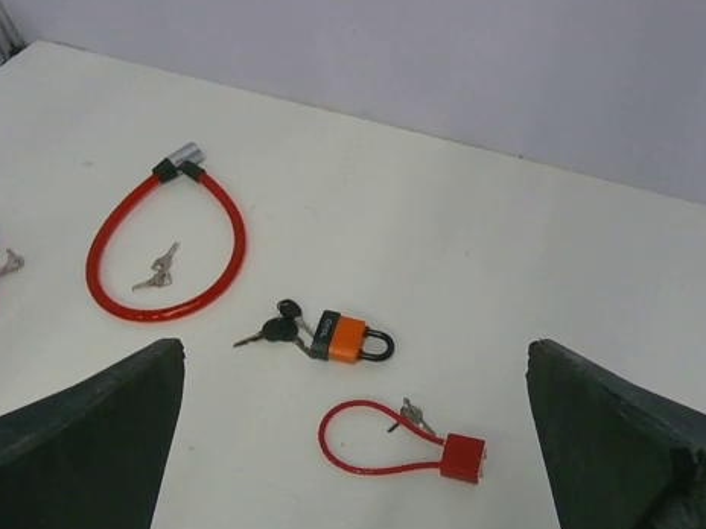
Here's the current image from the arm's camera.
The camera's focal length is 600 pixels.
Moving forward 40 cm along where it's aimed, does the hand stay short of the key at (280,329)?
No.
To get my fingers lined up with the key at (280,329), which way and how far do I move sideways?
Left 7.4 cm.
